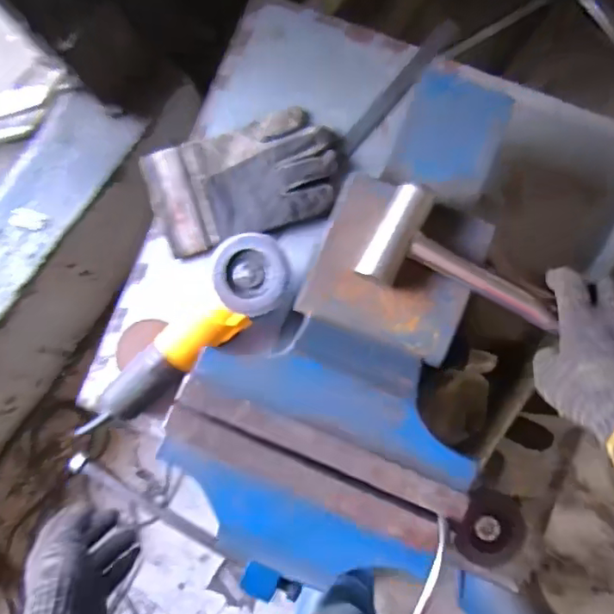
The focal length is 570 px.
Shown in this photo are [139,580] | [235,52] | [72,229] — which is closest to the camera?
[235,52]

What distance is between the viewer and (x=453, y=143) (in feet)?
1.918

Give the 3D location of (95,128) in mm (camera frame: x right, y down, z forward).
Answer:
(-348, -293, 931)

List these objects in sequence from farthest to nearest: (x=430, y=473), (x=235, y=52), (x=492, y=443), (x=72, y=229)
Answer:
(x=72, y=229) > (x=235, y=52) > (x=492, y=443) > (x=430, y=473)

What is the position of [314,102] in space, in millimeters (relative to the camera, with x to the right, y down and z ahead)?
(10, -269, 756)

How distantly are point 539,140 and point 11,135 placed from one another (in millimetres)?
920

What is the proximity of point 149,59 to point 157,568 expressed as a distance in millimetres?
1022

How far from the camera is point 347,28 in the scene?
0.770 m

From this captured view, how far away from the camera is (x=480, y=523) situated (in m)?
0.703

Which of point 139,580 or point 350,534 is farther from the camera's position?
point 139,580

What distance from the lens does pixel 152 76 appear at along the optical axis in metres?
0.903

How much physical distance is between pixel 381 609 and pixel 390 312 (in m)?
0.911

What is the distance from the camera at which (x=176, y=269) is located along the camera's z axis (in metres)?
0.757

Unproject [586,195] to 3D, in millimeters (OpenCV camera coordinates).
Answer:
(367, -147, 761)

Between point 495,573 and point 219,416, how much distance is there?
0.444 m

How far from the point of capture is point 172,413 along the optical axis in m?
0.479

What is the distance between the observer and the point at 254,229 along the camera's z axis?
73.2 centimetres

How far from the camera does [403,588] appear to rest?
121.4cm

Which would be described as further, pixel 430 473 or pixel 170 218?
pixel 170 218

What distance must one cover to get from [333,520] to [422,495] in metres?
0.079

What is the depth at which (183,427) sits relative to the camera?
0.474 m

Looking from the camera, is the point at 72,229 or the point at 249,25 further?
the point at 72,229

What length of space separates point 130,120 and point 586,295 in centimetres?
75.2
